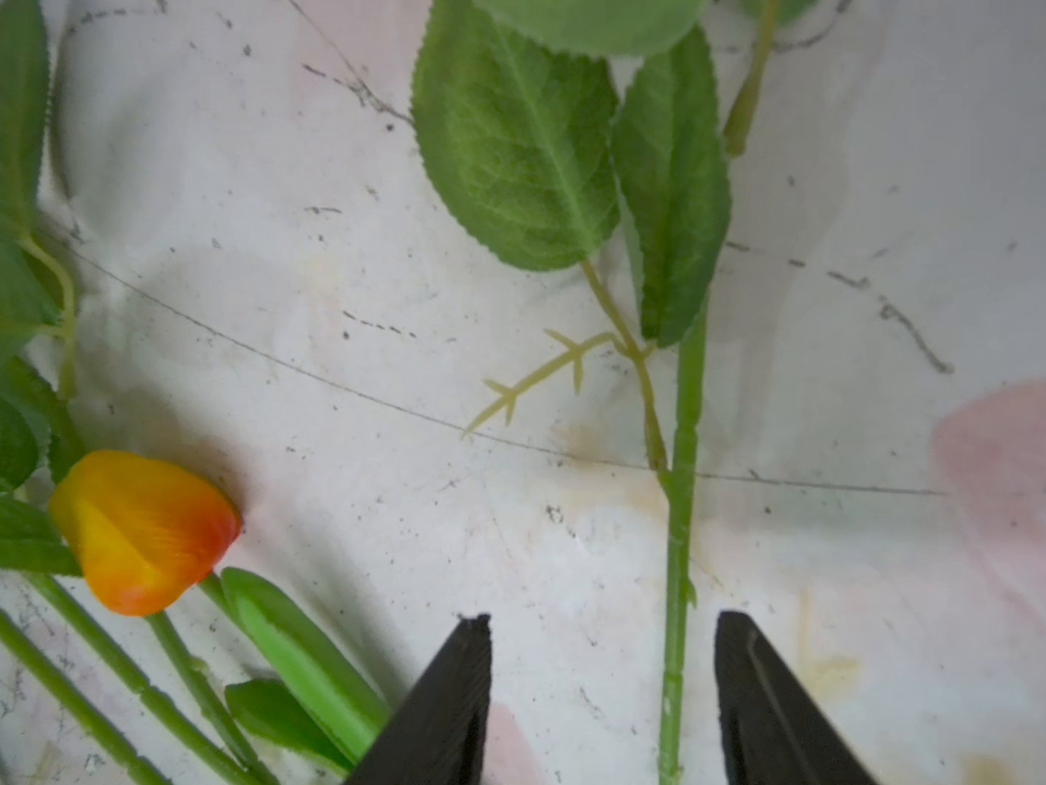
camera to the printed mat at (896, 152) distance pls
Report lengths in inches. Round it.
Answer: It's about 4 inches away.
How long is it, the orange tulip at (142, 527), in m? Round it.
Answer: 0.04 meters, roughly.
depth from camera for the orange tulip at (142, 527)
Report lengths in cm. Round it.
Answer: I'd estimate 13 centimeters.
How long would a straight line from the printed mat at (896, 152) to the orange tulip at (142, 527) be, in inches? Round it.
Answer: About 8 inches, straight-line.
